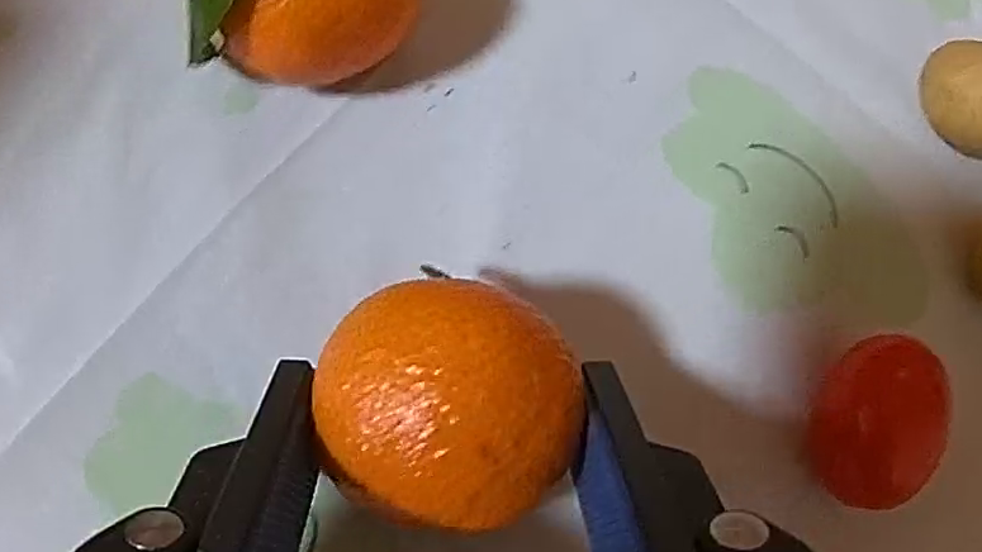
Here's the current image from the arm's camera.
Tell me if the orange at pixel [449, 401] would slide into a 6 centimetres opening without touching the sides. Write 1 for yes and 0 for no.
1

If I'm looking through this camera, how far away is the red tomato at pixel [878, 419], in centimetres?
11 centimetres.

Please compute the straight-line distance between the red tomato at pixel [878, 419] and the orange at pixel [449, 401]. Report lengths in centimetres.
7 centimetres.

